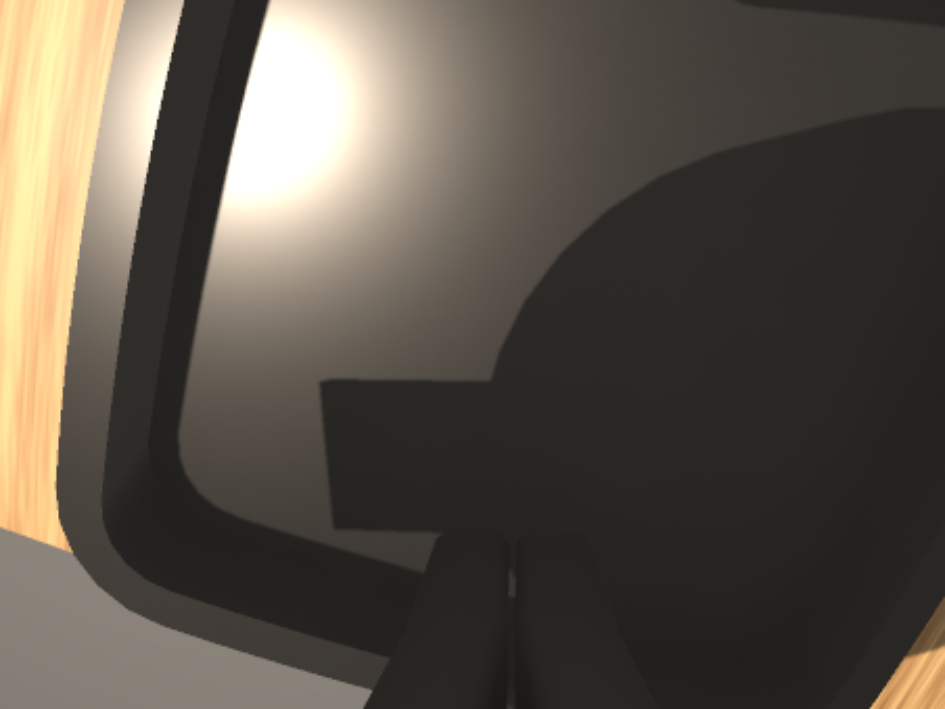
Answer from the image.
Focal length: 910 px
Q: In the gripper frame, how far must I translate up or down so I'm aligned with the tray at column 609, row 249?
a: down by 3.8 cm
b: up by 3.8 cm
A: b
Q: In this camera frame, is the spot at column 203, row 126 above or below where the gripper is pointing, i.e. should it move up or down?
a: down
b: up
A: b
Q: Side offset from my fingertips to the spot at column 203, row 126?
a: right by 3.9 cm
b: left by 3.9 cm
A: b
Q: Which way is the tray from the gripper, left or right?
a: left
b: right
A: b
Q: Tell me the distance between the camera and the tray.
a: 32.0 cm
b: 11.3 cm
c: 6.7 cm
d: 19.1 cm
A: b
